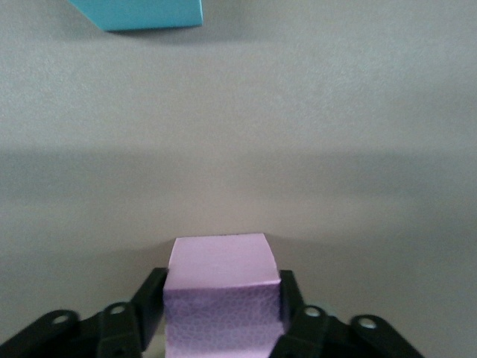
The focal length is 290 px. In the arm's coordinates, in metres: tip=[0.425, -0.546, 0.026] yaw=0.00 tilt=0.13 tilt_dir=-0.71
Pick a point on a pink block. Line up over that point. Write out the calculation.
Pink block: at (221, 286)
Spot straight below the gripper: (222, 291)
Error right in the picture ≈ -0.001 m
Error up in the picture ≈ 0.020 m
Picture right, in the arm's axes = (cos(yaw), sin(yaw)) = (cos(0.00), sin(0.00)) = (1.000, 0.000)
Picture up, in the arm's axes = (-sin(yaw), cos(yaw)) = (0.000, 1.000)
Move = error right × picture right + error up × picture up = -0.001 × (1.000, 0.000) + 0.020 × (0.000, 1.000) = (-0.001, 0.020) m
Target = tip + move = (0.425, -0.546) + (-0.001, 0.020) = (0.424, -0.526) m
Distance to move = √((-0.001)² + 0.020²) = 0.02002 m
Already lined up (within 0.02 m)? 0.02002 ≥ 0.02, so no
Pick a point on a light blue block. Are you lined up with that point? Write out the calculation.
Light blue block: at (142, 13)
Spot straight below the gripper: (222, 291)
Error right in the picture ≈ -0.036 m
Error up in the picture ≈ 0.152 m
Picture right, in the arm's axes = (cos(yaw), sin(yaw)) = (cos(0.00), sin(0.00)) = (1.000, 0.000)
Picture up, in the arm's axes = (-sin(yaw), cos(yaw)) = (0.000, 1.000)
Move = error right × picture right + error up × picture up = -0.036 × (1.000, 0.000) + 0.152 × (0.000, 1.000) = (-0.036, 0.152) m
Target = tip + move = (0.425, -0.546) + (-0.036, 0.152) = (0.389, -0.394) m
Distance to move = √((-0.036)² + 0.152²) = 0.156 m
Lined up (within 0.02 m)? 0.156 ≥ 0.02, so no
